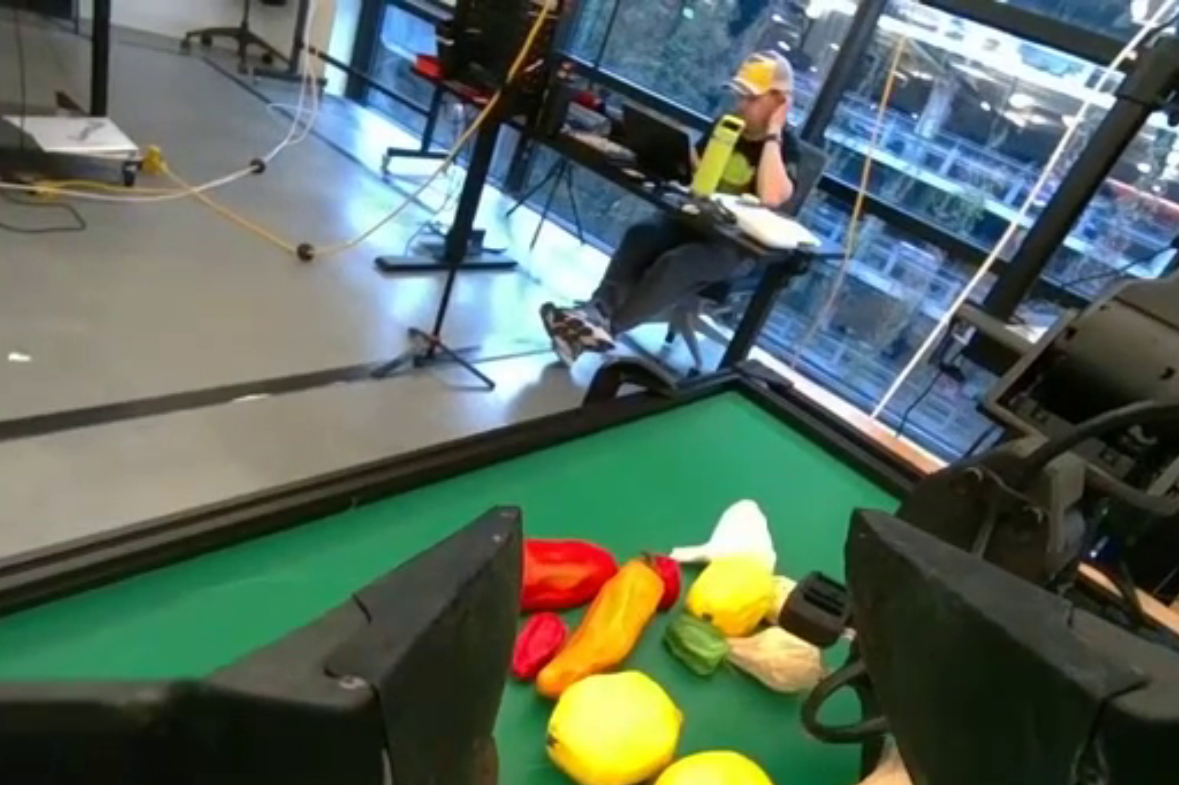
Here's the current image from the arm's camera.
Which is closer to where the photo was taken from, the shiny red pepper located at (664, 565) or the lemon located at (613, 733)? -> the lemon
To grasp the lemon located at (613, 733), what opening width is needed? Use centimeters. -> about 6 cm
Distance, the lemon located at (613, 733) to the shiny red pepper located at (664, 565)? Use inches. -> about 6 in
